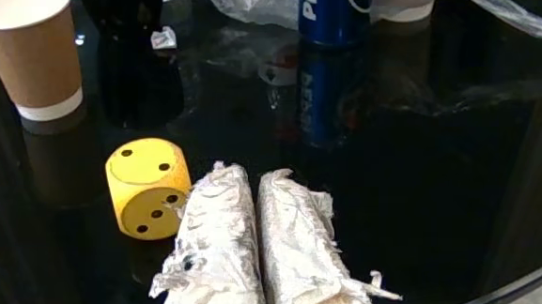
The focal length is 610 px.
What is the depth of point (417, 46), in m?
0.539
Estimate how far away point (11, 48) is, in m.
0.460
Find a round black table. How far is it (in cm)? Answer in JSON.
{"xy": [536, 196], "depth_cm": 40.4}
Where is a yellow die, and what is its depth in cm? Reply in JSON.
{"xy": [148, 187], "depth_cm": 36.9}
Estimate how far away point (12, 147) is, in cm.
49.5
